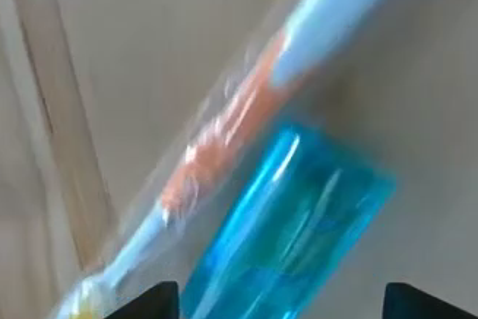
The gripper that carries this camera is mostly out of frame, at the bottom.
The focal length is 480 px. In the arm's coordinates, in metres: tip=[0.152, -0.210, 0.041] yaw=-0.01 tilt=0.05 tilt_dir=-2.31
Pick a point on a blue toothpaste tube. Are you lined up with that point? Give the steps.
Blue toothpaste tube: pixel (275, 256)
Where the gripper would land: (273, 248)
Error right in the picture ≈ 0.001 m
Error up in the picture ≈ -0.003 m
Picture right, in the arm's axes = (cos(yaw), sin(yaw)) = (cos(-0.01), sin(-0.01)) = (1.000, -0.010)
Picture up, in the arm's axes = (-sin(yaw), cos(yaw)) = (0.010, 1.000)
Move = error right * picture right + error up * picture up = 0.001 * (1.000, -0.010) + (-0.003) * (0.010, 1.000) = (0.001, -0.003) m
New position = tip + move = (0.152, -0.210) + (0.001, -0.003) = (0.153, -0.213) m
Length of the move = sqrt(0.001^2 + (-0.003)^2) = 0.003 m
Lined up (within 0.02 m)? 0.003 < 0.02, so yes
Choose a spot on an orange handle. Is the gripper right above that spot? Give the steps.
Orange handle: pixel (233, 148)
Where the gripper would land: (273, 248)
Error right in the picture ≈ -0.012 m
Error up in the picture ≈ 0.028 m
Picture right, in the arm's axes = (cos(yaw), sin(yaw)) = (cos(-0.01), sin(-0.01)) = (1.000, -0.010)
Picture up, in the arm's axes = (-sin(yaw), cos(yaw)) = (0.010, 1.000)
Move = error right * picture right + error up * picture up = -0.012 * (1.000, -0.010) + 0.028 * (0.010, 1.000) = (-0.012, 0.028) m
New position = tip + move = (0.152, -0.210) + (-0.012, 0.028) = (0.140, -0.182) m
Length of the move = sqrt((-0.012)^2 + 0.028^2) = 0.030 m
Lined up (within 0.02 m)? 0.030 >= 0.02, so no
